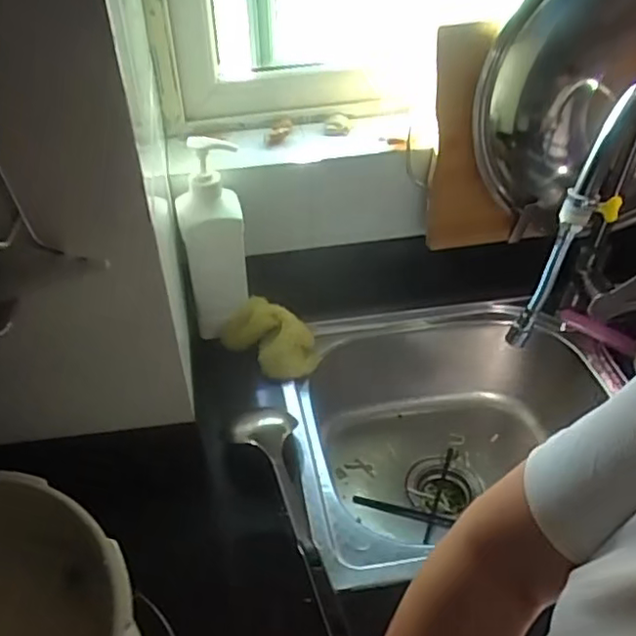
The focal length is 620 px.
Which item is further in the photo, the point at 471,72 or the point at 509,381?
the point at 509,381

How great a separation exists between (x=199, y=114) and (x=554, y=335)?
0.599m

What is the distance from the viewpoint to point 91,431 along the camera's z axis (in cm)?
65.2

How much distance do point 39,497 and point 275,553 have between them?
0.276 m

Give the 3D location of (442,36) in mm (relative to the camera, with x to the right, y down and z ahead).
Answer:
(119, -272, 624)

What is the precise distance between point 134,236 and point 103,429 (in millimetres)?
252

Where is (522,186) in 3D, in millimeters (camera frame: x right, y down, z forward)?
(279, -181, 888)

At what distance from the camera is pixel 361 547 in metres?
0.679

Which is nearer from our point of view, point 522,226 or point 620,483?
point 620,483

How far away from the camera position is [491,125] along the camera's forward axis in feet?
2.713

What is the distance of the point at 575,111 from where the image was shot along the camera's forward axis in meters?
0.815

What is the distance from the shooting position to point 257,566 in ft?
2.057

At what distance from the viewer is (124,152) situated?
0.461 meters

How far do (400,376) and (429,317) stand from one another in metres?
0.111

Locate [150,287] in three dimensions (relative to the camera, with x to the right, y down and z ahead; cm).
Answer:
(-14.4, -2.6, 52.8)

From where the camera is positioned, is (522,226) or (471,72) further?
(522,226)

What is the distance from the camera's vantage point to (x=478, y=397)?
101.8cm

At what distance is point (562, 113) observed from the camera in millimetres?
811

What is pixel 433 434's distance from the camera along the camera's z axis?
1012 mm

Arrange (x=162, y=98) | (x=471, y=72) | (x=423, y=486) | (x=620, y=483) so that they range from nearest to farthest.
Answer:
(x=620, y=483)
(x=471, y=72)
(x=162, y=98)
(x=423, y=486)

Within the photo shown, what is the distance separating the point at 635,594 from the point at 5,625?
0.429 metres

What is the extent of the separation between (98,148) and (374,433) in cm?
66.8

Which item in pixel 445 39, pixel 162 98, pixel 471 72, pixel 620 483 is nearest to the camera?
pixel 620 483
